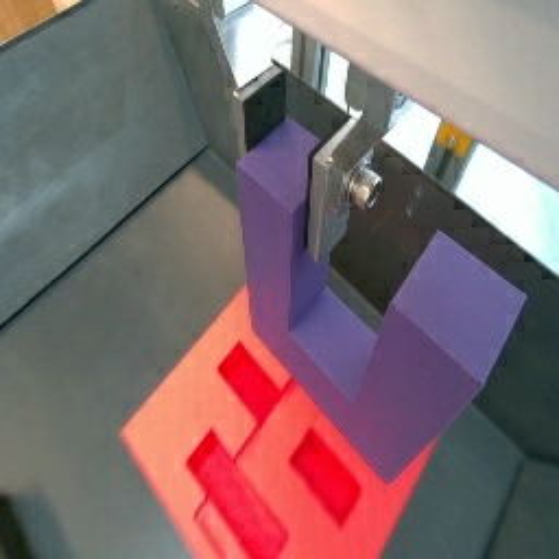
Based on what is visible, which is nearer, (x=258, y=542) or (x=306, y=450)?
(x=258, y=542)

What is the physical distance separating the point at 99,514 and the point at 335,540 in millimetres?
240

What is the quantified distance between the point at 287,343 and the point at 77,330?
35.7 centimetres

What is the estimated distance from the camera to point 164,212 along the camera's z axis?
0.51 meters

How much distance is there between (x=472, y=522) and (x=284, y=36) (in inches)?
21.23

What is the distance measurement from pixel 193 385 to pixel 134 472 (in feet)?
0.34

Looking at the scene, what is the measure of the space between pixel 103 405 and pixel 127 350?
0.05m

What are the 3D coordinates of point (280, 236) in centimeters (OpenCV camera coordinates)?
(0.3, -1.3, 13.9)

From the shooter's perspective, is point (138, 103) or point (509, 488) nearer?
point (509, 488)

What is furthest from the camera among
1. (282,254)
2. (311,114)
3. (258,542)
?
(311,114)

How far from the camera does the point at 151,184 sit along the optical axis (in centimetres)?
51.8

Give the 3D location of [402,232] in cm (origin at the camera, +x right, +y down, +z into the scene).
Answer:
(14.6, -3.9, 38.3)

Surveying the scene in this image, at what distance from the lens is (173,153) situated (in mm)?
533

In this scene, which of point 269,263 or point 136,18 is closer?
point 269,263

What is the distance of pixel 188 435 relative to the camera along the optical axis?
0.33m

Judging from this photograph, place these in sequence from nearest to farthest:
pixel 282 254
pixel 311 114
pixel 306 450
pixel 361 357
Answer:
pixel 282 254, pixel 361 357, pixel 306 450, pixel 311 114

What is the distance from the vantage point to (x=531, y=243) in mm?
357

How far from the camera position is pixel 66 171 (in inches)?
18.08

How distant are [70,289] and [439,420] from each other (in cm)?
47.3

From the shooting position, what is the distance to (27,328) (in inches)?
17.00

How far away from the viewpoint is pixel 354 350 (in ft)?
0.57

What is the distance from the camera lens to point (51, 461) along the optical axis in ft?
1.21

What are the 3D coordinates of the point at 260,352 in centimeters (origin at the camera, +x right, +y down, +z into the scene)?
(-1.3, 5.9, 36.5)
